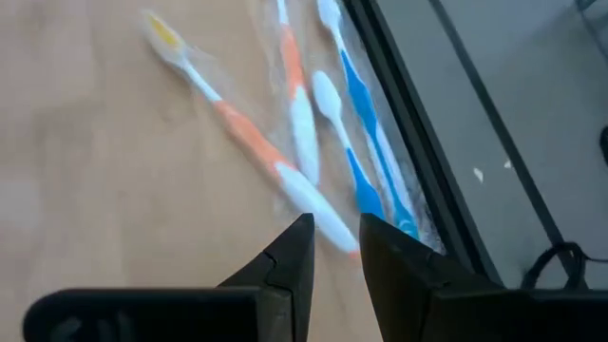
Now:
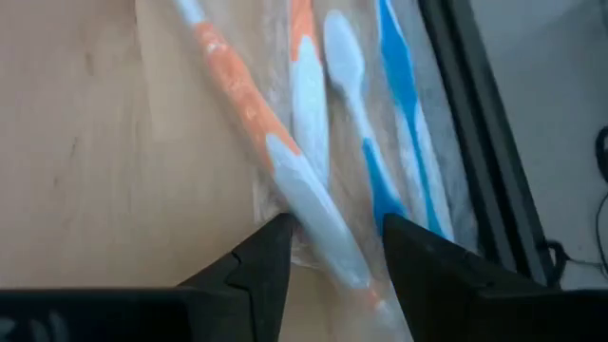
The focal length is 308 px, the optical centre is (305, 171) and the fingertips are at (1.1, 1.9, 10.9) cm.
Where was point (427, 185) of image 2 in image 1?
[390, 178]
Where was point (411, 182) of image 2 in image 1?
[379, 175]
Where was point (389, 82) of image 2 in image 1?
[357, 112]
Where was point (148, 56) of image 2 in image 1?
[200, 114]
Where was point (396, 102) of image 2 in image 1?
[363, 124]
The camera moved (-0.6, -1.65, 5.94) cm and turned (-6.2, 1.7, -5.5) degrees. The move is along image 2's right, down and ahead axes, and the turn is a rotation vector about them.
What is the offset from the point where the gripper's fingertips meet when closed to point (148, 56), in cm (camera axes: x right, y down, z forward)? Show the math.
Match in image 1: (200, 114)
Lens distortion: small
With the camera's turn undone = (200, 114) rotated by (6.2, -1.7, 5.5) degrees = (194, 67)
Disparity in x = 194 - 148 = 46 px
Pixels from centre = 194 - 305 = -111 px
Depth = (focal length · move right - pixels from centre · move ahead) / disparity = (308 · (-0.6) - (-111) · 5.94) / 46 = (-184.8 - (-659.34)) / 46 = 474.54 / 46 = 10.3 cm
Right of the camera = (x - centre x) · depth / focal length = (148 - 305) · 10.3 / 308 = -5.3 cm
Down from the camera = (y - centre y) · depth / focal length = (56 - 171) · 10.3 / 308 = -3.8 cm
Offset = (right, down, depth) - fingertips = (-5.3, -3.8, 10.3) - (1.1, 1.9, 10.9) = (-6.4, -5.7, -0.6) cm
Between the fingers? no
